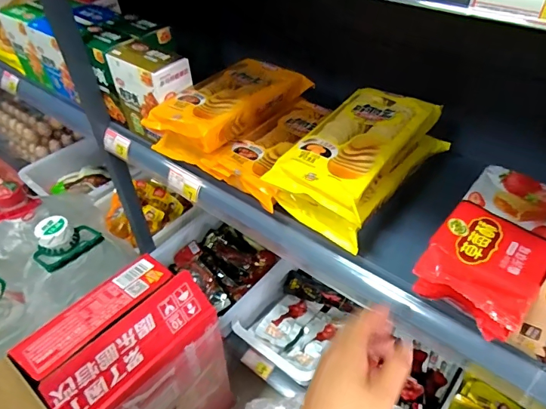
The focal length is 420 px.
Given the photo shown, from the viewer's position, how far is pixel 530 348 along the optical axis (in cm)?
41.4

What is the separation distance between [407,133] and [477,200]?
0.136 m

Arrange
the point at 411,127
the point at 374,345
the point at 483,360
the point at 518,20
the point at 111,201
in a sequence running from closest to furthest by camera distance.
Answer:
the point at 518,20, the point at 374,345, the point at 483,360, the point at 411,127, the point at 111,201

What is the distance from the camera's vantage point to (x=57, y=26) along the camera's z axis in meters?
0.652

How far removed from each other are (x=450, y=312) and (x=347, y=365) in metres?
0.169

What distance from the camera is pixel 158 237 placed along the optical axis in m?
1.024

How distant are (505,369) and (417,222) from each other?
0.206 metres

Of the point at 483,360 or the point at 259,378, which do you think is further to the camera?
the point at 259,378

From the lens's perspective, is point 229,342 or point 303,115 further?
point 229,342

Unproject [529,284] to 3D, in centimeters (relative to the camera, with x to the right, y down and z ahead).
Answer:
(22.4, 7.1, 37.2)

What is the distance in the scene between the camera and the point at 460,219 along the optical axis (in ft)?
1.402

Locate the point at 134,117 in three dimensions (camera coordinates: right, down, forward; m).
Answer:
(-0.234, -0.148, 0.711)

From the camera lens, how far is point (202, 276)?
3.188 ft

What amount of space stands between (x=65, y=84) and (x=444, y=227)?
0.732m

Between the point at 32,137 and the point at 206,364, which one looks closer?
the point at 206,364

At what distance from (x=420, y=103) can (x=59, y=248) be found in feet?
2.112

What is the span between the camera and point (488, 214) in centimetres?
43.7

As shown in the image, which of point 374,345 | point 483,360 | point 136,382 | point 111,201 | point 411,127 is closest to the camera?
point 374,345

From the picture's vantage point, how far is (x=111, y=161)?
828 mm

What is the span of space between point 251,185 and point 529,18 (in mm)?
368

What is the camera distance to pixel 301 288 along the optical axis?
97.1 centimetres

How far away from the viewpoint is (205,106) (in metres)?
0.608

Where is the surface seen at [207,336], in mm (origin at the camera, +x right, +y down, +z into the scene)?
(-111, 223, 707)
